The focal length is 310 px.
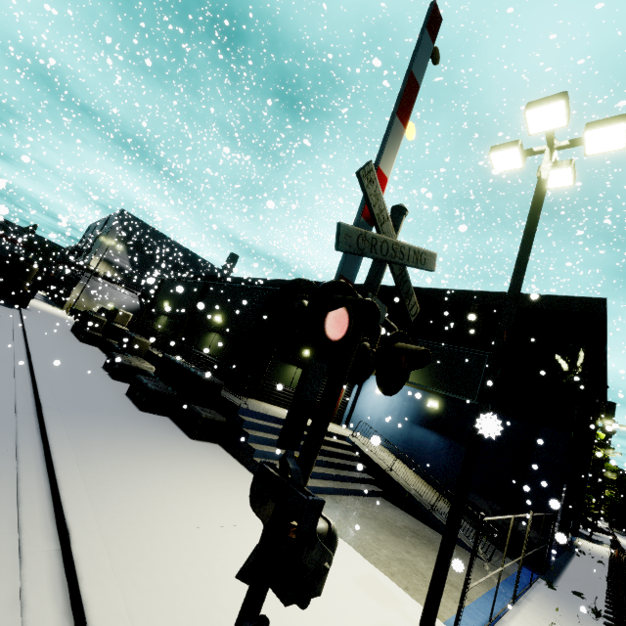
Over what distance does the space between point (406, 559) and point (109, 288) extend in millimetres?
45945

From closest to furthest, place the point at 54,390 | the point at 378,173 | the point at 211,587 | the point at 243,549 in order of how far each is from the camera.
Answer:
the point at 378,173
the point at 211,587
the point at 243,549
the point at 54,390

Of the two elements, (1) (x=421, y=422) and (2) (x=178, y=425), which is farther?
(1) (x=421, y=422)

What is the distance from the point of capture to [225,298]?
17891 mm

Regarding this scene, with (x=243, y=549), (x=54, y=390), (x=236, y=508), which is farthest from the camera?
(x=54, y=390)

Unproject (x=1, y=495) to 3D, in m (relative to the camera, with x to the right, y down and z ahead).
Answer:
(-4.58, 2.68, 4.60)

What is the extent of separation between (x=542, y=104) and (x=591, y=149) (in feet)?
5.15

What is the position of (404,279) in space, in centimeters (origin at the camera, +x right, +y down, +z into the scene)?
(109, -40, 375)

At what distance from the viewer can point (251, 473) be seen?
29.2 ft

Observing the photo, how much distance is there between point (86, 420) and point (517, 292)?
10409mm

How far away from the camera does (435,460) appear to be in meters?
15.2

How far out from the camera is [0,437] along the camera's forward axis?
6.10 meters

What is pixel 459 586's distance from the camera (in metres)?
7.45

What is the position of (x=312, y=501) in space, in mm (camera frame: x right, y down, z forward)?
(-4, 1611, 2678)

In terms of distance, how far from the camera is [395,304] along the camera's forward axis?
2045 cm

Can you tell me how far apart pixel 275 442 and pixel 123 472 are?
5.08 metres

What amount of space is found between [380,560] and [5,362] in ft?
43.5

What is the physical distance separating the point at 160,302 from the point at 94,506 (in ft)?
70.6

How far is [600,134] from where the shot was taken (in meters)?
6.35

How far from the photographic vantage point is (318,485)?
390 inches

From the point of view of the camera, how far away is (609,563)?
18.1 meters

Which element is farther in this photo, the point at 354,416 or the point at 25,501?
the point at 354,416

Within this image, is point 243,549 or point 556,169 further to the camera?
point 556,169
